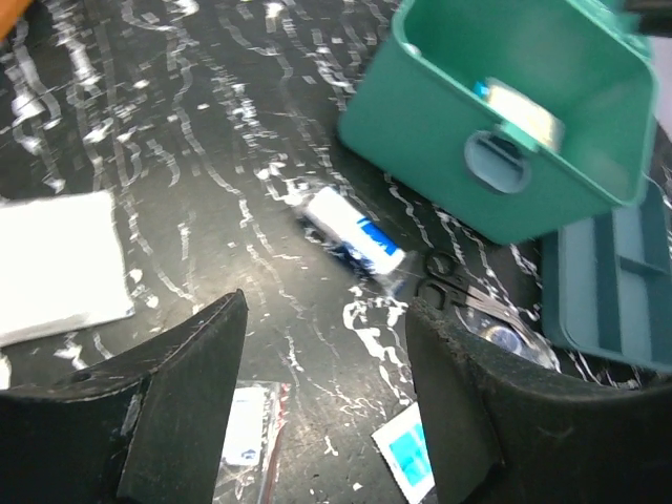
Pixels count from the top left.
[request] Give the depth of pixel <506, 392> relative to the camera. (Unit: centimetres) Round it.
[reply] approx. 7 centimetres
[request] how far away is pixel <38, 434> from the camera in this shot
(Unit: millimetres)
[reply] approx. 49 millimetres
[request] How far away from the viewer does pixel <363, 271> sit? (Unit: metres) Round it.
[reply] approx. 0.34 metres
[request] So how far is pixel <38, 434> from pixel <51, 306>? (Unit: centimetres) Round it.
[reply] approx. 25 centimetres
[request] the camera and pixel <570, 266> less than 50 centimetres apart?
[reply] yes
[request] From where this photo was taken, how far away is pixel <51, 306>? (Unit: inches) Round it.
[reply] approx. 10 inches
